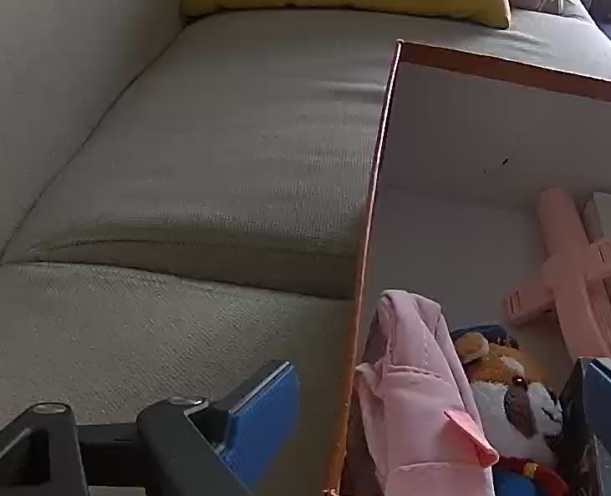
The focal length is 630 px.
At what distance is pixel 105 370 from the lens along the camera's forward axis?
0.31m

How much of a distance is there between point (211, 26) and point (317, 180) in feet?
1.17

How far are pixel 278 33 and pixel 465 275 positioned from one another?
0.42m

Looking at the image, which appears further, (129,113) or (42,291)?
(129,113)

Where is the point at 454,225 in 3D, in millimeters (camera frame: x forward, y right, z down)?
(393, 95, -14)

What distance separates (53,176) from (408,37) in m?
0.41

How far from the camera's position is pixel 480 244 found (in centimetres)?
37.9

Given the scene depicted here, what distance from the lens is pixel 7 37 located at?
1.405 feet

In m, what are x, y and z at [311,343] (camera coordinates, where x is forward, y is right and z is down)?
(0.322, 0.002, 0.049)

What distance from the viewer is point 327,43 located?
0.64 meters

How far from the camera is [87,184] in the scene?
453mm

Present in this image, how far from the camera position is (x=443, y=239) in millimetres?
382

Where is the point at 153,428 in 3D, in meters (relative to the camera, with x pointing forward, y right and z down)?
(0.093, -0.024, 0.028)

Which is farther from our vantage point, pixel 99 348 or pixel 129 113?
pixel 129 113

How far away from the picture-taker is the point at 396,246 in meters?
0.38

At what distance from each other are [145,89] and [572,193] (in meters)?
0.40

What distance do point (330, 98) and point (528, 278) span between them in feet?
0.87

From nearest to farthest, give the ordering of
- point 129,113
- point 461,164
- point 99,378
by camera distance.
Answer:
point 99,378, point 461,164, point 129,113

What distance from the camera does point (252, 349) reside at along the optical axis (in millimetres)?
318

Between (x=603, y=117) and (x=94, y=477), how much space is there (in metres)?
0.37

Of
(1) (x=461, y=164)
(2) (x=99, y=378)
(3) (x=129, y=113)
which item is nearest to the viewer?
(2) (x=99, y=378)

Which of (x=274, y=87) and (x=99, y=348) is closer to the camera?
(x=99, y=348)

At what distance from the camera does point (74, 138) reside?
19.99 inches
